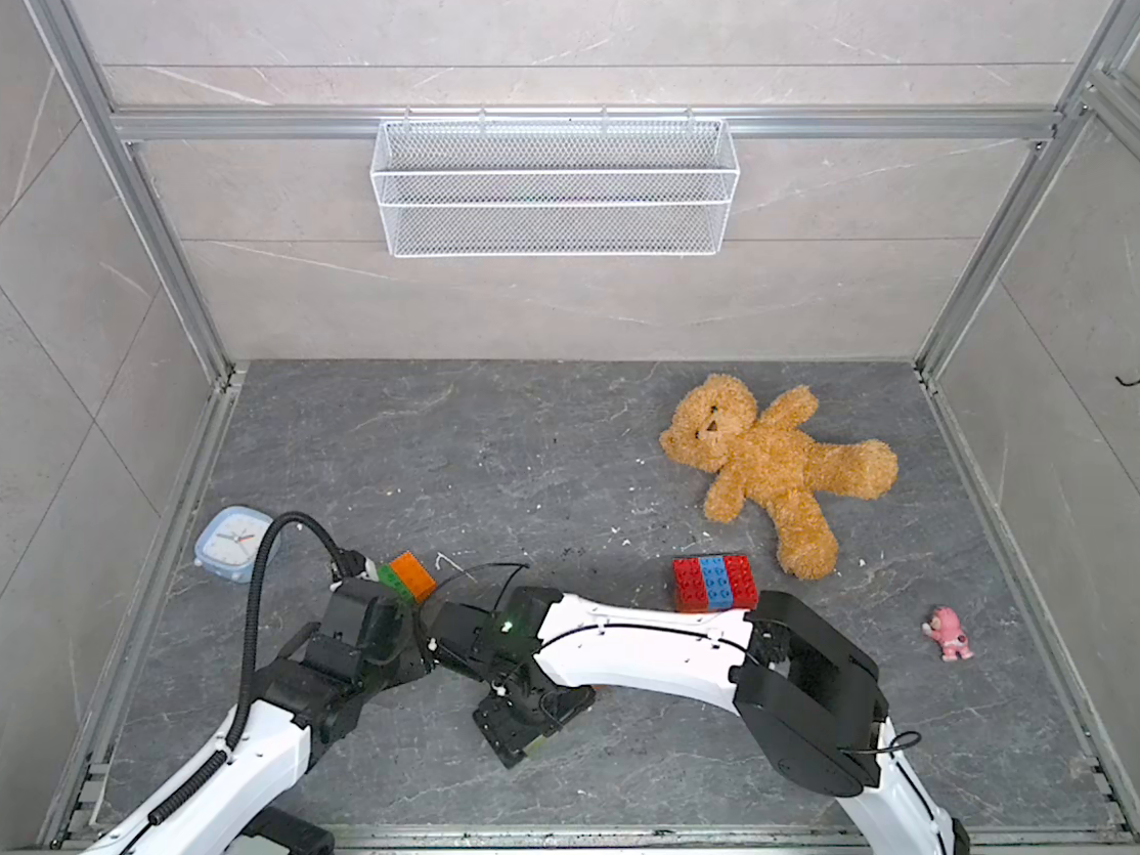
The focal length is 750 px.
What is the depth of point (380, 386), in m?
1.21
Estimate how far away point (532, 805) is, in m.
0.81
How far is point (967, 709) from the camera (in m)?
0.88
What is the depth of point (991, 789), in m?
0.82
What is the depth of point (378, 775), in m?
0.83
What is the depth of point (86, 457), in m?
0.90
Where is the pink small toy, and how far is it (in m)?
(943, 624), 0.917 m
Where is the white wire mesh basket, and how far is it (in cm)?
(656, 196), 90.0 cm
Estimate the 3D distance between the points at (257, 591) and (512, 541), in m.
0.44
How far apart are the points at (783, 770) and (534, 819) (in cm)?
36.1
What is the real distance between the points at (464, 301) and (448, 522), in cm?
35.2
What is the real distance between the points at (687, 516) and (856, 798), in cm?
54.3
